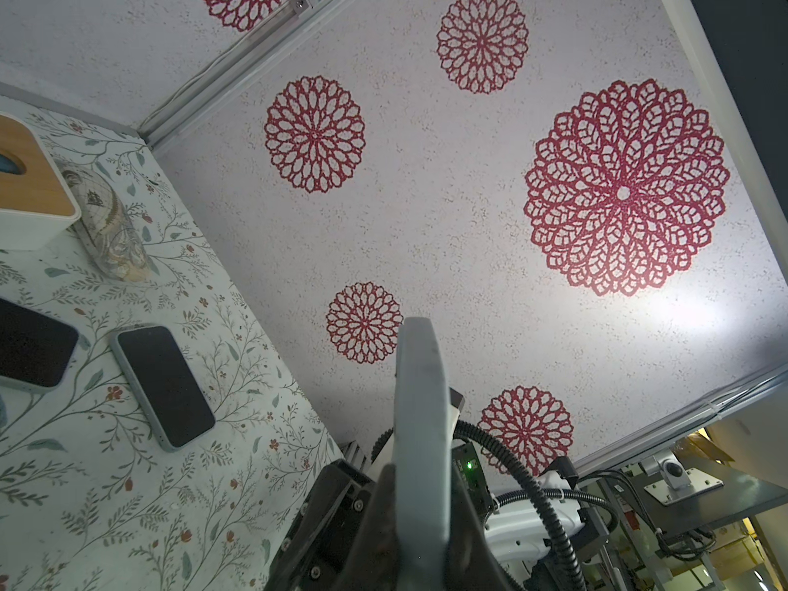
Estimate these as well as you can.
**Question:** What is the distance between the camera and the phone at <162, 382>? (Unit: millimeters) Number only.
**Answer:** 407

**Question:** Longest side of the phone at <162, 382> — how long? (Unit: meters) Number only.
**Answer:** 0.148

